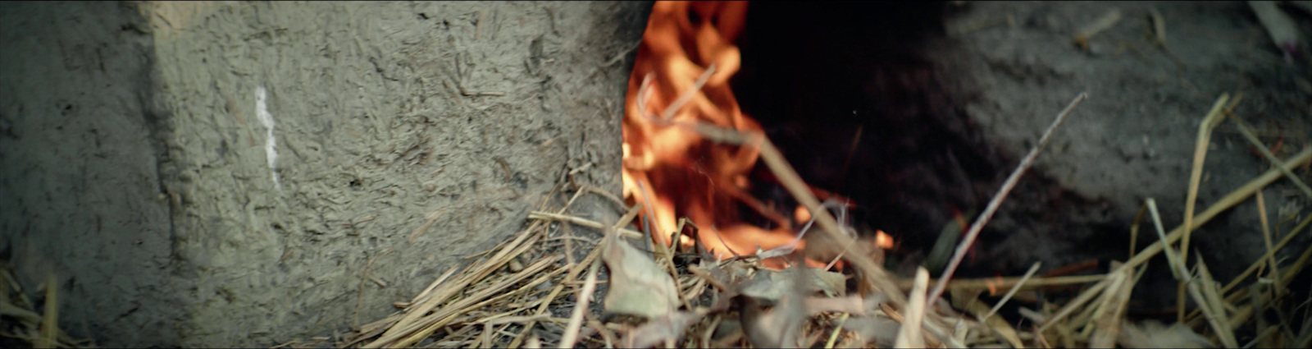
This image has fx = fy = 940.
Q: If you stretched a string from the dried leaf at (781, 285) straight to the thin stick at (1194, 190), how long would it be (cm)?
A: 35.2 centimeters
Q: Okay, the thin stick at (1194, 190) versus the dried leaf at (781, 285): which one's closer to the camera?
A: the dried leaf
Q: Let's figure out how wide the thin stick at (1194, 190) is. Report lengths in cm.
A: 0.5 centimeters
